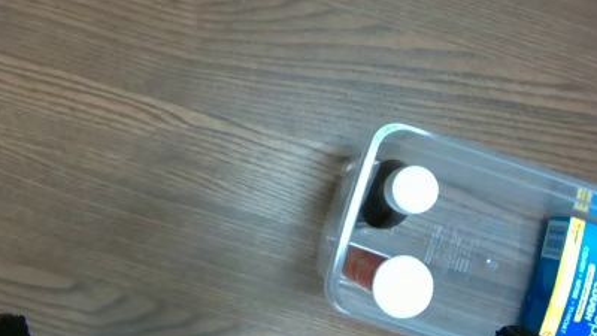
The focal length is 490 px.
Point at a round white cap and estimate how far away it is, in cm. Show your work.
Pixel: (403, 277)
Edges: (381, 265), (424, 308)
Span in the image = sqrt((424 - 381)**2 + (308 - 265)**2) = 61 px
Physical span ~ 3.4 cm
Distance from the camera = focal length * physical span / span in the image = 490 * 3.4 / 61 = 27.3 cm
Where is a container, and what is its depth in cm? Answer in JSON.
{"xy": [473, 238], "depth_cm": 42.2}
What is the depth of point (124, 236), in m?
0.398
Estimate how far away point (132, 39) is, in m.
0.409
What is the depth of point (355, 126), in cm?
42.1
